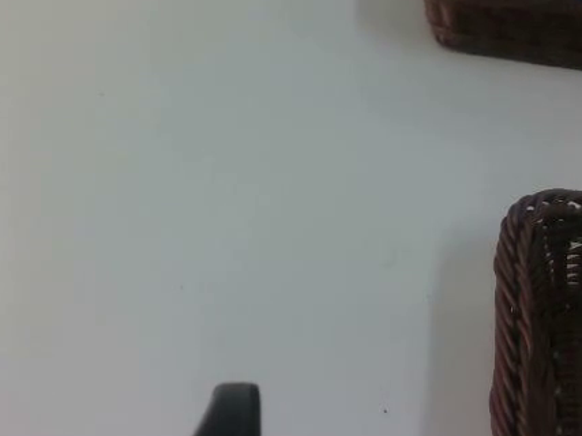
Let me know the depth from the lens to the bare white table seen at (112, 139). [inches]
approx. 21.4 in
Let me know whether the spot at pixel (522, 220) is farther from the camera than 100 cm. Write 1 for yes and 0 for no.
0
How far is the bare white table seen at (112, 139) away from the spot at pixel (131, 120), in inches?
approx. 0.8 in
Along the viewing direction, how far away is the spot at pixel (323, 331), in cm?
approx. 45.6 cm
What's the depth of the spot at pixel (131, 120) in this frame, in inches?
approx. 21.9 in
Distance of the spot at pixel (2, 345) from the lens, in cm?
approx. 44.2 cm
